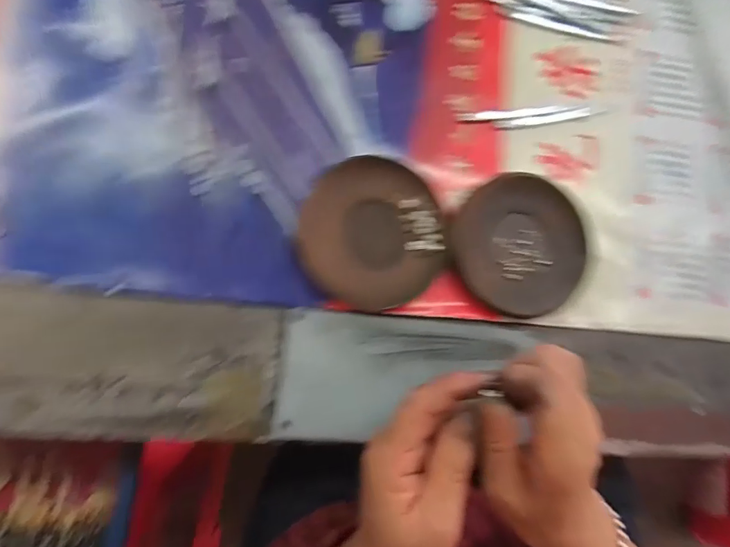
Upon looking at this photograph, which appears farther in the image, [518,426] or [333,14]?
[333,14]

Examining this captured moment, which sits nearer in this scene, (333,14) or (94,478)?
(333,14)

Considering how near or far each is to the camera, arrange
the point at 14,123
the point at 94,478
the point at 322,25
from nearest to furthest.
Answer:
the point at 14,123 → the point at 322,25 → the point at 94,478

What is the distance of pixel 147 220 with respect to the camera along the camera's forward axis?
1.075ft

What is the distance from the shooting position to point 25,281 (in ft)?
1.02

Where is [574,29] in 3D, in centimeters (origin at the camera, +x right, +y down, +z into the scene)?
(18.5, -21.5, 39.1)

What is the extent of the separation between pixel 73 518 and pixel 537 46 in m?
0.65

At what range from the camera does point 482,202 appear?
1.163 ft

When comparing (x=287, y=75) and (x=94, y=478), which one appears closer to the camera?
(x=287, y=75)

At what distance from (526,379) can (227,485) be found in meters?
0.76

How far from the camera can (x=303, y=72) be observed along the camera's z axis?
35.6cm

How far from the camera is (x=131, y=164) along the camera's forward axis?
12.95 inches

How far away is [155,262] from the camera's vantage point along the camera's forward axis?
326 millimetres

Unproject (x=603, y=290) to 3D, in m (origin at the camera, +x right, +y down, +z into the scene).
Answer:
(0.202, 0.014, 0.375)

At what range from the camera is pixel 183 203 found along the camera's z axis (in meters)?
0.33

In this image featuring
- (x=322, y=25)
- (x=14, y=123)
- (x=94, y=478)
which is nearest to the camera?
(x=14, y=123)

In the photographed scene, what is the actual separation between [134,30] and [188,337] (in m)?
0.24

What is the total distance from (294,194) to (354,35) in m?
0.14

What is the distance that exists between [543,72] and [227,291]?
0.33m

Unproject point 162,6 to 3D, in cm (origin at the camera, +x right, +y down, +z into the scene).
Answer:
(-16.0, -21.1, 35.0)

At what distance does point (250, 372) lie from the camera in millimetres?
330

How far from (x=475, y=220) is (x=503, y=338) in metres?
0.10

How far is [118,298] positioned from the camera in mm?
322
